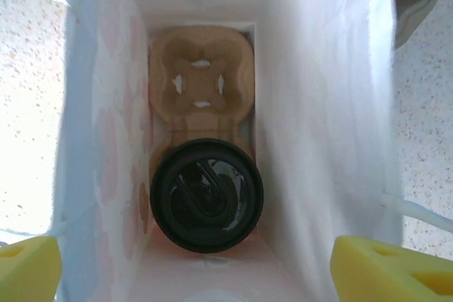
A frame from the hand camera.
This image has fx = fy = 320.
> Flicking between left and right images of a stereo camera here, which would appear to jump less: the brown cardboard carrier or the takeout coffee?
The brown cardboard carrier.
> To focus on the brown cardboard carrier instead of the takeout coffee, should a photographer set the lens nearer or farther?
Farther.
